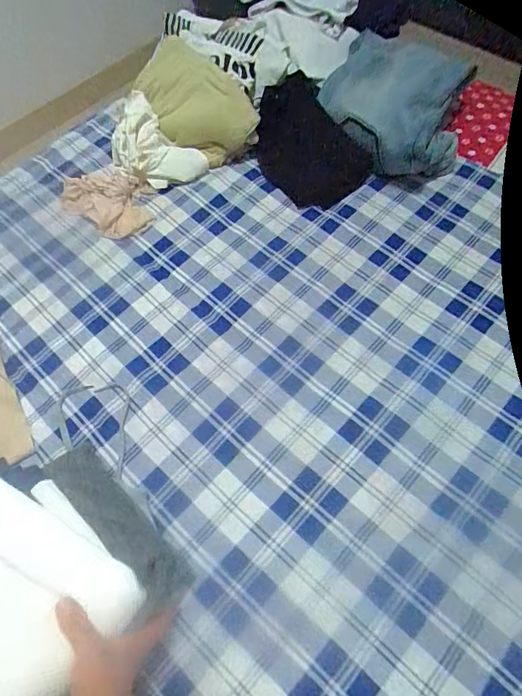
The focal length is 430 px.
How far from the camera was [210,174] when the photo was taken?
874 mm

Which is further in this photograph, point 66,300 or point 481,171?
point 481,171

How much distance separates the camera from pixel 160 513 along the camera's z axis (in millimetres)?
597

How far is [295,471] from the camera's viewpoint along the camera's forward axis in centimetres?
61.5

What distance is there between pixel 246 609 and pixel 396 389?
1.220ft

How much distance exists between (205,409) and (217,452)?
6.9 cm

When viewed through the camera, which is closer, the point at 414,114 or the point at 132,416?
the point at 132,416

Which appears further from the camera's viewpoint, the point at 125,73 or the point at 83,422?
the point at 125,73

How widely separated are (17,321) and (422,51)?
0.867 meters

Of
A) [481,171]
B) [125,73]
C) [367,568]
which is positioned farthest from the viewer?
[125,73]

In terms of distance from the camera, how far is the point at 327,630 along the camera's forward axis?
0.530 m

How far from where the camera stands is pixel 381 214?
0.815 metres

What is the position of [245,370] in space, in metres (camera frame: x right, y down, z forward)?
(-0.024, 0.036, 0.688)

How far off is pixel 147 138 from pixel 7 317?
425 mm

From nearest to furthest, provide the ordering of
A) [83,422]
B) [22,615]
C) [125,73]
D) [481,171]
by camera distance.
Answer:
[22,615] → [83,422] → [481,171] → [125,73]

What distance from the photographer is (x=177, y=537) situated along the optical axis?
1.910 ft

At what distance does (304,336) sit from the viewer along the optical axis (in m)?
0.701

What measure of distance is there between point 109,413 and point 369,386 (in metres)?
0.406

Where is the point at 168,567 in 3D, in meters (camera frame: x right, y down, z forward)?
(-0.107, 0.255, 0.494)

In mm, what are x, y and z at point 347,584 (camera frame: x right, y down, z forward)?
(112, 308, 554)

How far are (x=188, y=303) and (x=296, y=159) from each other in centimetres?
37.1

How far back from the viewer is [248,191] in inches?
33.94

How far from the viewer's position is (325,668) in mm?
512
